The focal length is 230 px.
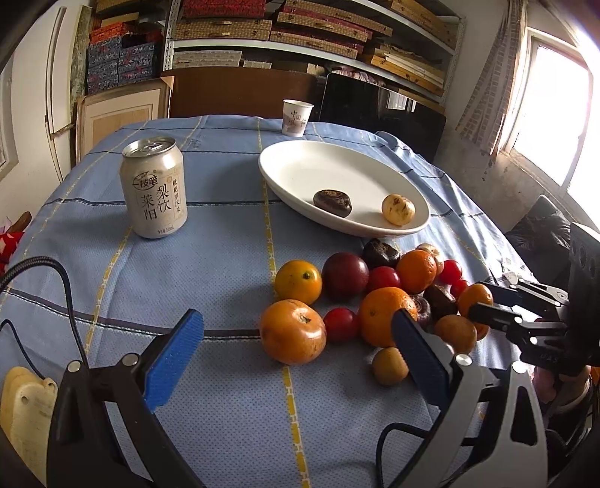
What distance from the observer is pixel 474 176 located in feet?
3.930

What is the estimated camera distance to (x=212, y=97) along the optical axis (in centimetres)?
101.5

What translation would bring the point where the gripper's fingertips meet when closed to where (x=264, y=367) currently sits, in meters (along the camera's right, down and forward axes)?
(-0.022, 0.047, 0.011)

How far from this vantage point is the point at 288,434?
10.8cm

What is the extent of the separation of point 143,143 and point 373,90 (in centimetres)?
137.2

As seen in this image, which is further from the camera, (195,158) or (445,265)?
(195,158)

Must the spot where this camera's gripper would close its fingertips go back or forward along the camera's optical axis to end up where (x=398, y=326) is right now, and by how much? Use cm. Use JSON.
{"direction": "back", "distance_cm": 3.0}

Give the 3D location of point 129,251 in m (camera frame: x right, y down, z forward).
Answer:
(-0.165, 0.004, 0.184)

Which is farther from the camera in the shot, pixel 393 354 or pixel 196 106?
pixel 196 106

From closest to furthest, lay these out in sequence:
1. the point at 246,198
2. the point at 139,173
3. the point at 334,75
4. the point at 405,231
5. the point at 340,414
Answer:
the point at 340,414
the point at 139,173
the point at 405,231
the point at 246,198
the point at 334,75

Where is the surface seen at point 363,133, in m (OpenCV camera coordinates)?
(0.211, -0.359, 0.642)

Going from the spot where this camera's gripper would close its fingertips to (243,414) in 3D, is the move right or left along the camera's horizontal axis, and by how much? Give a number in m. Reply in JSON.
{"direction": "left", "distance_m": 0.033}

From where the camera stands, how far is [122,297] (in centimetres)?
15.0

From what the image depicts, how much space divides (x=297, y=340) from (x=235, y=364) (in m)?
0.049

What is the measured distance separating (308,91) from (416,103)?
0.727 metres

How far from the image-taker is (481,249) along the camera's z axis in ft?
1.039

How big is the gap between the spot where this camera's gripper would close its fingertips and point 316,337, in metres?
0.025

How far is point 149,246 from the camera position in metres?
0.193

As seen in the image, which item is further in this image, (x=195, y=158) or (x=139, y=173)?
(x=195, y=158)

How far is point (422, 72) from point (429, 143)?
548 millimetres

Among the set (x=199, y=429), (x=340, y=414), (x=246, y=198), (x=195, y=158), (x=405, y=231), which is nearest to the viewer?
(x=199, y=429)

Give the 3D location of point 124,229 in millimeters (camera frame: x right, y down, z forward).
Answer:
(-188, -20, 201)

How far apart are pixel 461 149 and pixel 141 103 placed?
2067mm

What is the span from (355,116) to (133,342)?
143.0 cm

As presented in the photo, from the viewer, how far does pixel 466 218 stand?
382 millimetres

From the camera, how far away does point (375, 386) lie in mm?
140

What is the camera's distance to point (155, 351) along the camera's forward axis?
6.9cm
